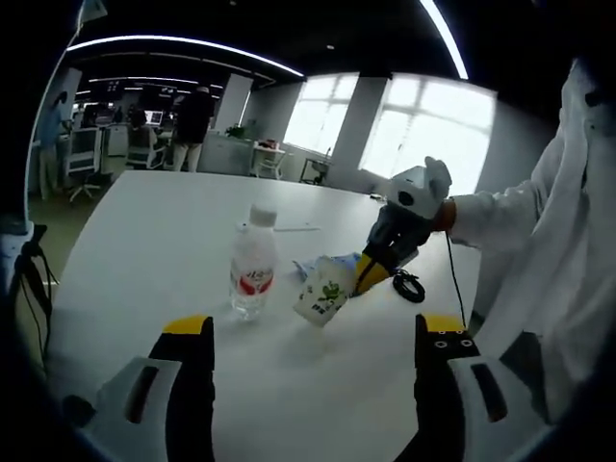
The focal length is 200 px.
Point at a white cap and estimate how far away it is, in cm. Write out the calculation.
Location: (264, 216)
Edge pixels: (249, 215), (276, 215)
Apparent size = 276 - 249 = 27 px
Real size ≈ 3.1 cm
Depth = focal length · real size / apparent size = 200 · 3.1 / 27 = 23.0 cm
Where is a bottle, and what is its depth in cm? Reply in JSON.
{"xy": [253, 260], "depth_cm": 23.1}
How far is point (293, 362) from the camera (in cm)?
23.5
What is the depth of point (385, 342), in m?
0.311
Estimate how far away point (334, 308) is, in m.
0.245
